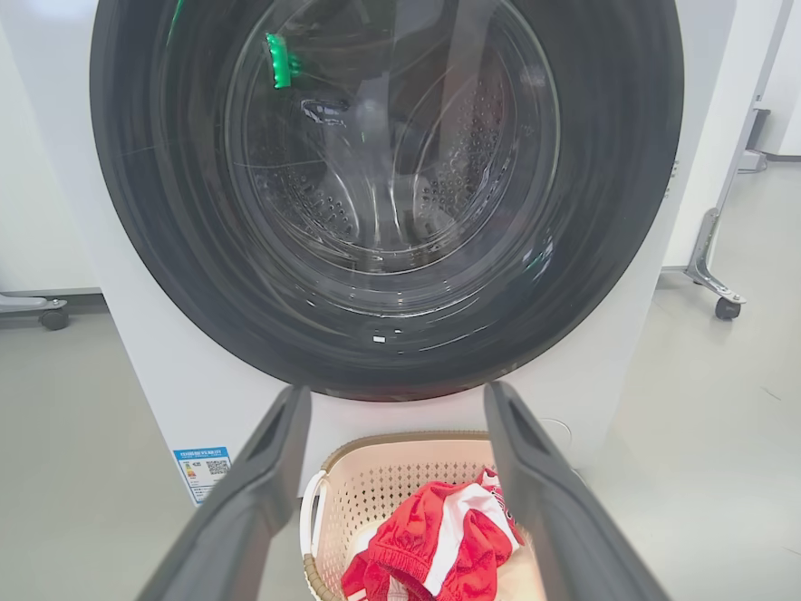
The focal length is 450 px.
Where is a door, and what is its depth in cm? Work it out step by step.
Location: (171, 271)
Endpoints: (112, 200), (661, 200)
Apparent span = 661 - 112 = 549 px
True span ≈ 47.9 cm
Distance = focal length * true span / apparent span = 450 * 47.9 / 549 = 39.3 cm
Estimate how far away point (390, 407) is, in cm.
55.7
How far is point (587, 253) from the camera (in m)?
0.420
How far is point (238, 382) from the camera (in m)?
0.519
